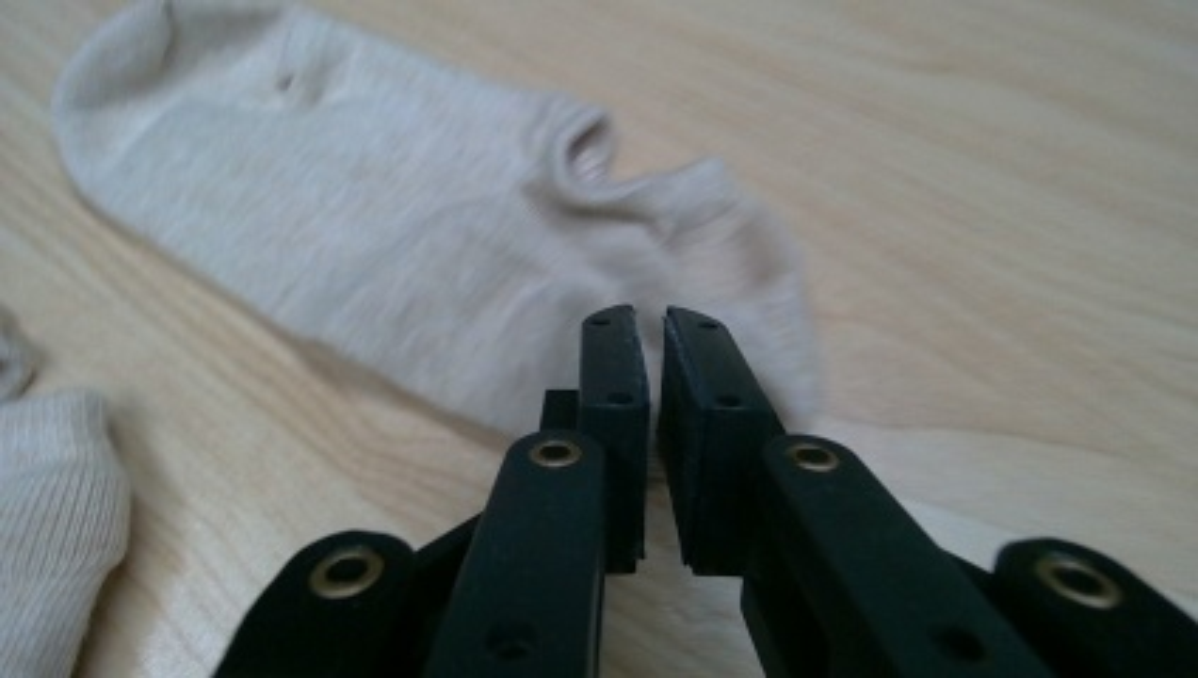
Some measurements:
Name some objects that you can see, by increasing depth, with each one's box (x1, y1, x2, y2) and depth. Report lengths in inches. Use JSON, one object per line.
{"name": "white sock", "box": [0, 322, 130, 678], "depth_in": 3.8}
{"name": "white sock", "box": [54, 0, 817, 435], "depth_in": 5.2}

